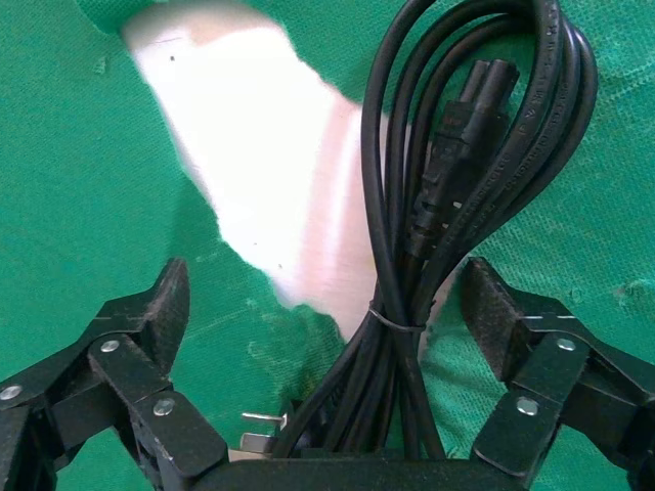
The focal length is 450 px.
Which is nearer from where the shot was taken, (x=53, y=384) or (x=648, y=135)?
(x=53, y=384)

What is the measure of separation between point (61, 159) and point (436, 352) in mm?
183

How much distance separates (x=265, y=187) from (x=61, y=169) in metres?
0.10

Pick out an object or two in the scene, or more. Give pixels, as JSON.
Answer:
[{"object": "glossy black power cord", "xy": [477, 154]}]

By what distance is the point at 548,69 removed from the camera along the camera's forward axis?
12.0 cm

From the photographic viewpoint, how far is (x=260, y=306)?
0.19 m

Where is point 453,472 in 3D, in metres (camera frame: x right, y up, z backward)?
(0.020, -0.036, -0.072)

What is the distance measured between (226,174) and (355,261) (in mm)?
62

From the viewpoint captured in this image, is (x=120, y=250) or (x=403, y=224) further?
(x=120, y=250)

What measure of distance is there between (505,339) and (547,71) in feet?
0.24

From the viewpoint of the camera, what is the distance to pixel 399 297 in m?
0.14

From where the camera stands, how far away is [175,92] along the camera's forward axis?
17.5cm

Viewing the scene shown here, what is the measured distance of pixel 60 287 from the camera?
0.22 metres

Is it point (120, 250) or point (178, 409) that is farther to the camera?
point (120, 250)

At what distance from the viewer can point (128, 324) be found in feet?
0.38

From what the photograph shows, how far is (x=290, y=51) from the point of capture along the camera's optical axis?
16.1 cm

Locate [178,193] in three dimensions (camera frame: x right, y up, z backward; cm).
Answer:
(-6.3, 2.2, -18.6)

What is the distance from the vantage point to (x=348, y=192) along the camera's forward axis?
0.547 feet
